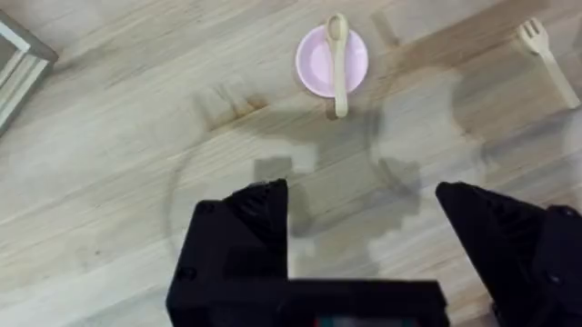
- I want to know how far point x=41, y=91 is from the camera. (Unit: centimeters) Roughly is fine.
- 38 centimeters.
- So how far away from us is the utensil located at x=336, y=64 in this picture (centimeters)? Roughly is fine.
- 36 centimeters.
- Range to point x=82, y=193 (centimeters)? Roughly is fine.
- 38 centimeters.
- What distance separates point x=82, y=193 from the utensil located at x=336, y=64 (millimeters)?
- 326 millimeters.
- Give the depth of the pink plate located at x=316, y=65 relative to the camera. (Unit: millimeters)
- 371 millimeters.
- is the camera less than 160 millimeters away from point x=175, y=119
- No.
